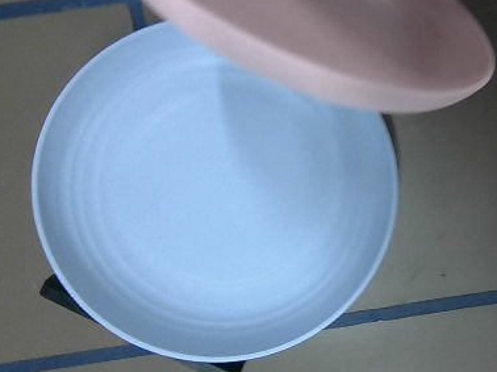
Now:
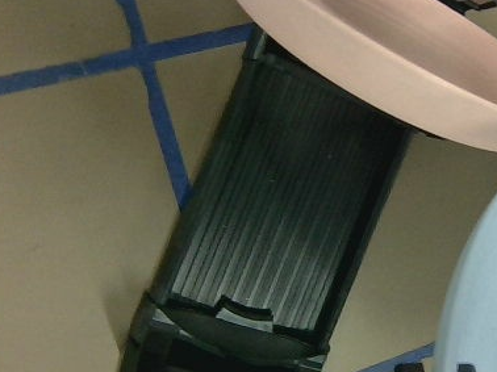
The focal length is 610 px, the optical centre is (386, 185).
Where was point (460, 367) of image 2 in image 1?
on the gripper
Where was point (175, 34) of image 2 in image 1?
out of view
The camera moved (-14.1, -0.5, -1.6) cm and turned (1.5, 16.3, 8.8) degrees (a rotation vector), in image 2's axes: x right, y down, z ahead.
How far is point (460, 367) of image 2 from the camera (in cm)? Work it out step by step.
Match in image 1: it moves with the camera, so can't triangulate
Estimated depth ≈ 15.4 cm
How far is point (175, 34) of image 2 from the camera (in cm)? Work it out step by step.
Match in image 1: out of view, so can't triangulate
Estimated depth ≈ 34.4 cm
